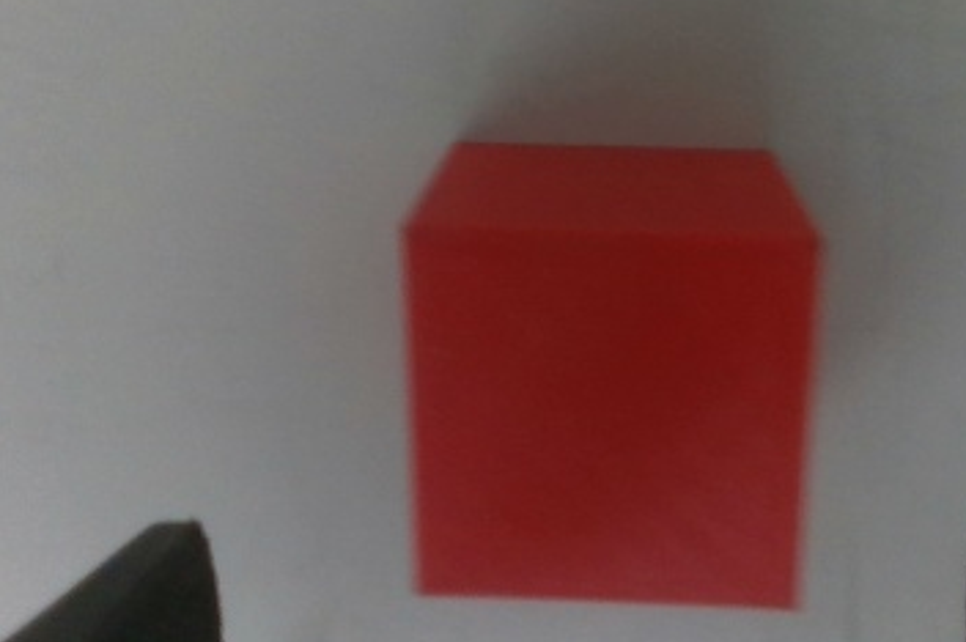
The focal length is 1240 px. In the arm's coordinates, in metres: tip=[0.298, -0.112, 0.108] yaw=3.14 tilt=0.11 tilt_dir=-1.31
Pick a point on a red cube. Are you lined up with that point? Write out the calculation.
Red cube: at (613, 374)
Spot straight below the gripper: (615, 473)
Offset right in the picture: about 0.000 m
Offset up in the picture: about 0.012 m
Picture right, in the arm's axes = (cos(yaw), sin(yaw)) = (cos(3.14), sin(3.14)) = (-1.000, 0.002)
Picture up, in the arm's axes = (-sin(yaw), cos(yaw)) = (-0.002, -1.000)
Move = offset right * picture right + offset up * picture up = 0.000 * (-1.000, 0.002) + 0.012 * (-0.002, -1.000) = (0.000, -0.012) m
Target = tip + move = (0.298, -0.112) + (0.000, -0.012) = (0.298, -0.124) m
Length of the move = sqrt(0.000^2 + (-0.012)^2) = 0.012 m
Lined up (within 0.02 m)? 0.012 < 0.02, so yes
